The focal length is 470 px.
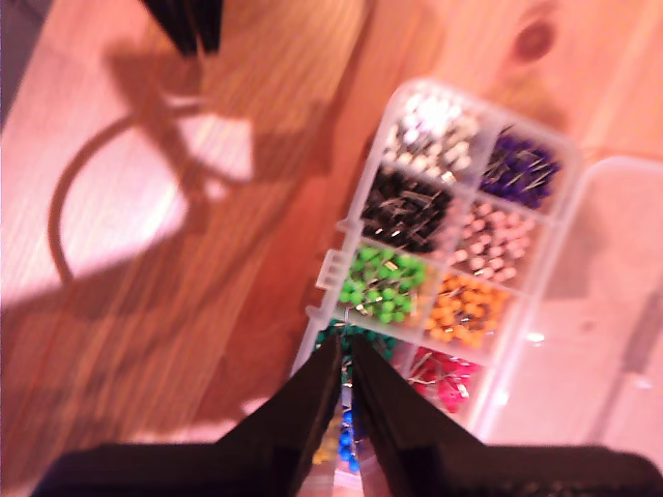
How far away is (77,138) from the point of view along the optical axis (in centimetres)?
14.2

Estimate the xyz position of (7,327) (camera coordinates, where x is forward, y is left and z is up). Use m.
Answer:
(0.146, 0.102, -0.024)

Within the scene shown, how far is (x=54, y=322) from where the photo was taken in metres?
0.147

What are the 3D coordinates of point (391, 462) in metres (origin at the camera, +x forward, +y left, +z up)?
(0.078, -0.009, -0.035)

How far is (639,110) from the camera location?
0.545 feet

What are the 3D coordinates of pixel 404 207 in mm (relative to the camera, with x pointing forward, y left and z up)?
(151, -21, 14)

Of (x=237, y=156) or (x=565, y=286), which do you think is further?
(x=565, y=286)

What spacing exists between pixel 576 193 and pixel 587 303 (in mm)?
45

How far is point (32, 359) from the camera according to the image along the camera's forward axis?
0.148 m

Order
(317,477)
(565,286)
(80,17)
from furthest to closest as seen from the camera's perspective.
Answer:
(565,286)
(80,17)
(317,477)

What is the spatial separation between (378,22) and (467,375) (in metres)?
0.120

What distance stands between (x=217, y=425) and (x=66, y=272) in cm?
6.9

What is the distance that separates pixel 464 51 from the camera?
0.155 m

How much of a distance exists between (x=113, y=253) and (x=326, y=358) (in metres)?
0.080

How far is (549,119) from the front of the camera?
6.38 inches

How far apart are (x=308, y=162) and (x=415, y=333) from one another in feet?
0.215

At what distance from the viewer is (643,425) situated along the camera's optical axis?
0.594 ft

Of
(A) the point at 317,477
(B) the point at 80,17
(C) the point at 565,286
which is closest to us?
(A) the point at 317,477

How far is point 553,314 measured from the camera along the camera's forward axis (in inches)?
6.71

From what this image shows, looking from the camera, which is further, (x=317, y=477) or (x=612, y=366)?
(x=612, y=366)

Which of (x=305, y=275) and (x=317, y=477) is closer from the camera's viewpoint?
(x=317, y=477)

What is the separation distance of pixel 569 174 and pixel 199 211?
0.119m

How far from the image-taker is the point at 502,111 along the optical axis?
159 mm
